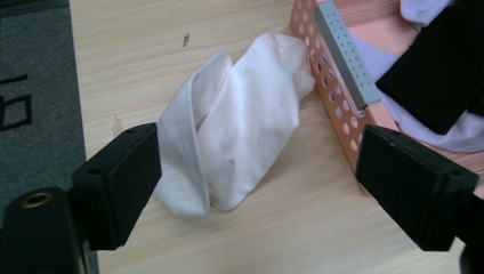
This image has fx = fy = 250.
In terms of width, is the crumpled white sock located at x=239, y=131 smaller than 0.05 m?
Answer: no
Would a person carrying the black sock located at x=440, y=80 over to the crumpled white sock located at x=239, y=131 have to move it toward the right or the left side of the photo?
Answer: left
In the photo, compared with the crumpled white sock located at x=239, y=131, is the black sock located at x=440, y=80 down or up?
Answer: up
